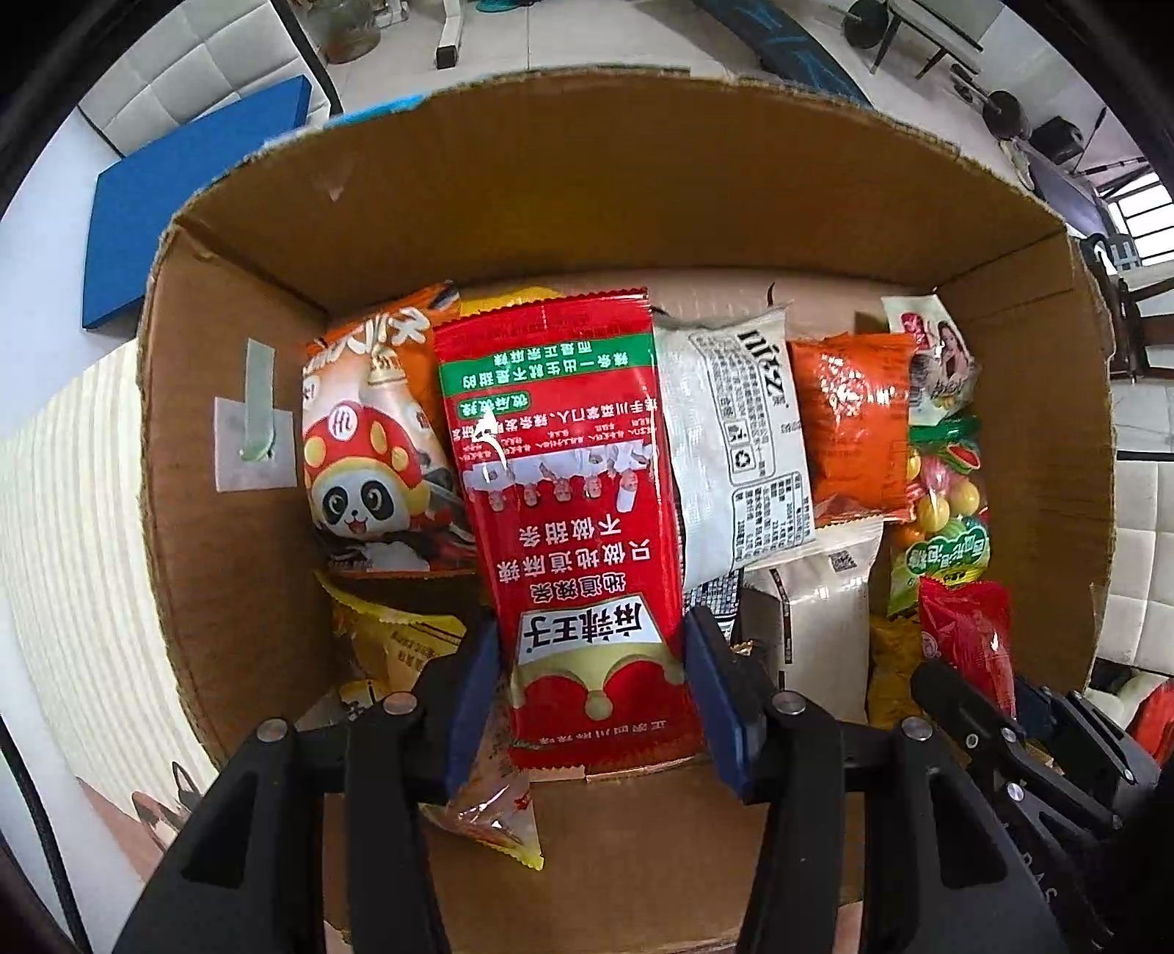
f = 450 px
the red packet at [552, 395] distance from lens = 0.115 metres
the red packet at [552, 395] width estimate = 0.052 metres
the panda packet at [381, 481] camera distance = 0.130 metres
